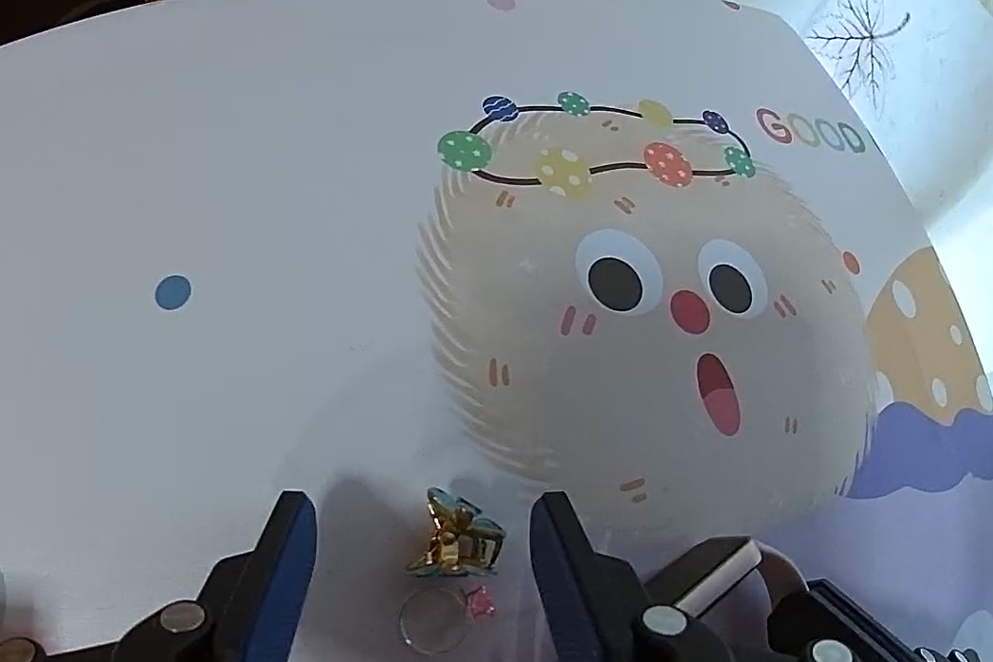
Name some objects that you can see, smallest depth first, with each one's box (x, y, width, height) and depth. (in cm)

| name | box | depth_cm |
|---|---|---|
| gold hair claw clip | [406, 487, 100, 90] | 12.3 |
| ring with pink gem | [398, 581, 99, 74] | 13.0 |

